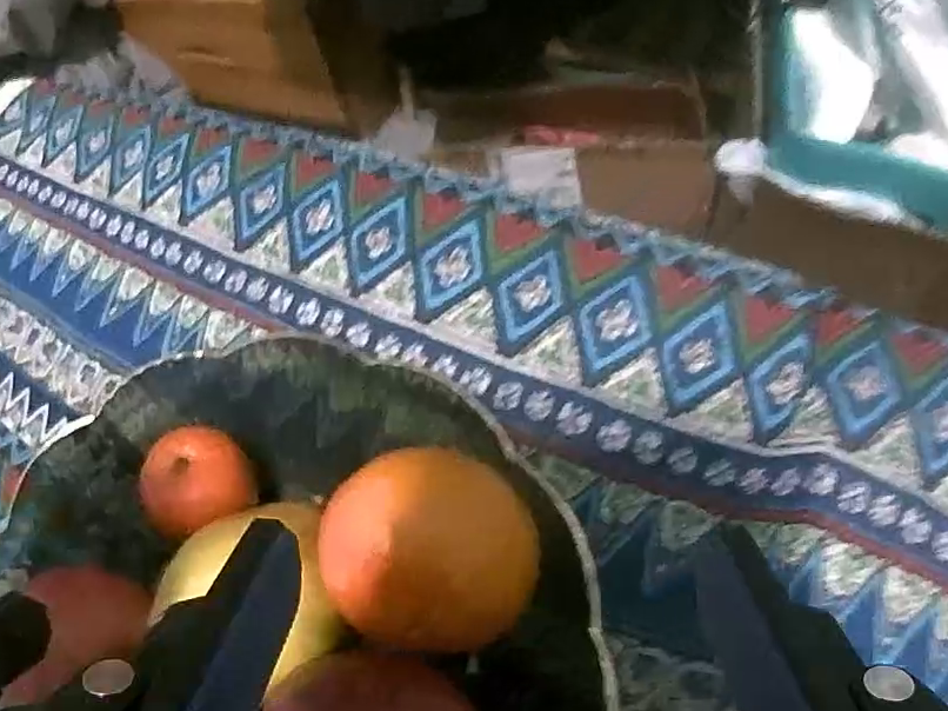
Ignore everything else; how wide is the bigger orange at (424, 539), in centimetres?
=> ~6.5 centimetres
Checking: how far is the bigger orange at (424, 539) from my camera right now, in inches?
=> ~7.6 inches
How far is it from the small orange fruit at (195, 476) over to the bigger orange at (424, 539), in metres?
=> ~0.100 metres
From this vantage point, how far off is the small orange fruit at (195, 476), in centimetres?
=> ~24.2 centimetres
